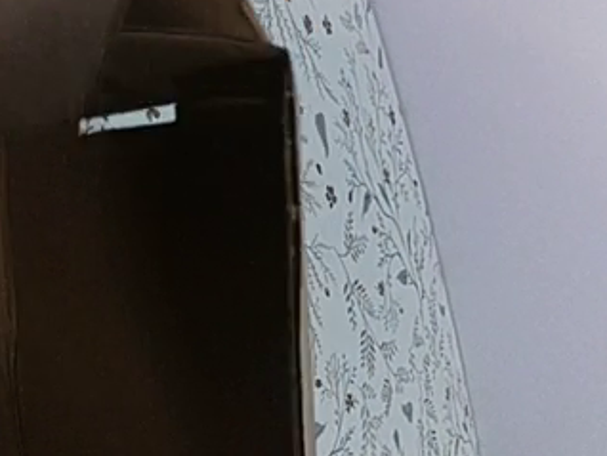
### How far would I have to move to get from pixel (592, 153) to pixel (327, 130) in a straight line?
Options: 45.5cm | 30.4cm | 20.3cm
30.4cm

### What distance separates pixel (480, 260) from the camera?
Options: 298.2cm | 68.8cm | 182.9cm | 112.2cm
68.8cm

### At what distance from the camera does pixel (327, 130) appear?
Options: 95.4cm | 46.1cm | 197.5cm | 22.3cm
46.1cm

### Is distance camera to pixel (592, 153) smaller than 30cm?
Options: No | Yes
No

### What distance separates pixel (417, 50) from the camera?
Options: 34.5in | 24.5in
24.5in

